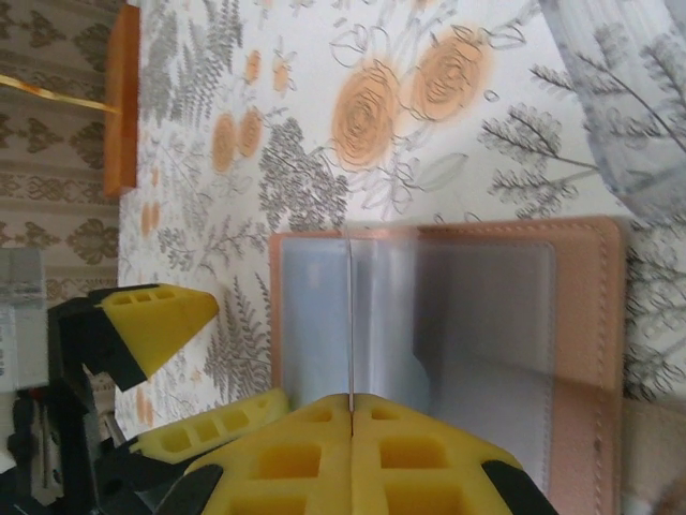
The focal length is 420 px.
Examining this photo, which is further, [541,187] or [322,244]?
[322,244]

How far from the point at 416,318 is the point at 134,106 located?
481 millimetres

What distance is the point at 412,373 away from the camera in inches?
5.45

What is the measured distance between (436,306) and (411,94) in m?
0.07

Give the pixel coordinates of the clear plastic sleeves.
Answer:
(472, 322)

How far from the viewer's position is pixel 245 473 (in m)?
0.06

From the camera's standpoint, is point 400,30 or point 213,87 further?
point 213,87

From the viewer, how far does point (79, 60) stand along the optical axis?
58.8 centimetres

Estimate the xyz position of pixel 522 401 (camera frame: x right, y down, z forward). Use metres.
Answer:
(0.046, 0.037, 0.108)

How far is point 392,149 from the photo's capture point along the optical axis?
6.11 inches

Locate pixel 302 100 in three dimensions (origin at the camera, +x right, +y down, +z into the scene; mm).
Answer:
(-21, -77, 205)

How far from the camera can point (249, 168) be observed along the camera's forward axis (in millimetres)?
250

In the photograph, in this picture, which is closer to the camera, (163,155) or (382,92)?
(382,92)

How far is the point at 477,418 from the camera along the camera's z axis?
0.388 feet

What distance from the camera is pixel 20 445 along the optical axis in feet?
0.52

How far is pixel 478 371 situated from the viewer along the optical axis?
0.12 meters

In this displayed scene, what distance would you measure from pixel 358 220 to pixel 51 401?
0.505ft

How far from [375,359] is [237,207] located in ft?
0.50
